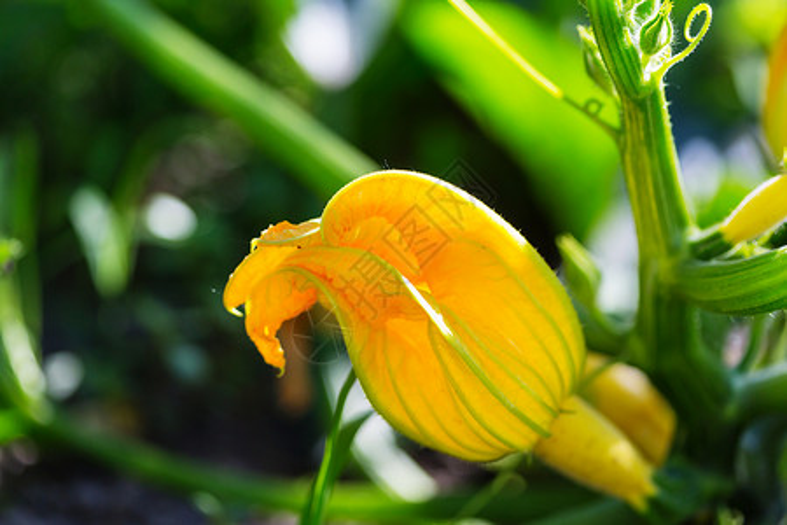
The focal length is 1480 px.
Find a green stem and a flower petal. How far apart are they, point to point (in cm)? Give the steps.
Green stem: at (653, 177), depth: about 36.6 cm
Flower petal: at (425, 359), depth: about 35.3 cm
Difference in the image plane: about 7.2 cm
Depth difference = 36.6 - 35.3 = 1.3 cm
Straight-line distance = sqrt(difference in the image plane^2 + depth difference^2) = sqrt(7.2^2 + 1.3^2) = 7.3 cm
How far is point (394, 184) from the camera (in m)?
0.345
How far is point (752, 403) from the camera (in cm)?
42.1
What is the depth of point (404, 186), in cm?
34.5
